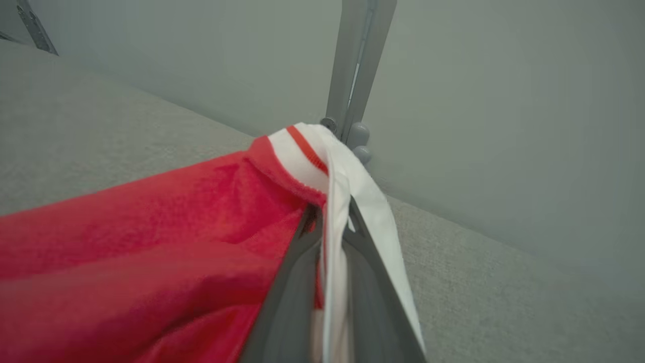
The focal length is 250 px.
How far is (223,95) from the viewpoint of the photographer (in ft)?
1.75

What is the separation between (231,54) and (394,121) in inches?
12.89

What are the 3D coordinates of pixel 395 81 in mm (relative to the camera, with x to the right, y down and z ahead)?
(113, -151, 379)

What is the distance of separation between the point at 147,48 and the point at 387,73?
523 millimetres

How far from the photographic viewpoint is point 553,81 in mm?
291

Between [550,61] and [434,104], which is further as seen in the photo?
[434,104]

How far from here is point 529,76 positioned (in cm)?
30.0

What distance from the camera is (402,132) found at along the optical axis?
1.376 ft

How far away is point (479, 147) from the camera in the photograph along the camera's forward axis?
37.5 cm

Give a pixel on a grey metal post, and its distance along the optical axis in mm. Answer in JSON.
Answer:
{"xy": [356, 61], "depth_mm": 385}

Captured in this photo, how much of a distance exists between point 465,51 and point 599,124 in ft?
0.61

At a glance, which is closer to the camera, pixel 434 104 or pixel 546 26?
pixel 546 26

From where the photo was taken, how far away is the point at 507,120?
1.120 ft

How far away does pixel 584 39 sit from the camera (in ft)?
0.83

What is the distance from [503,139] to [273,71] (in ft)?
1.28

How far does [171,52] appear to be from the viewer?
0.51 m

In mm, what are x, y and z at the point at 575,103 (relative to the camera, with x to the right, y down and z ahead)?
(312, -95, 291)

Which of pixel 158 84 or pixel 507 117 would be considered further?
pixel 158 84
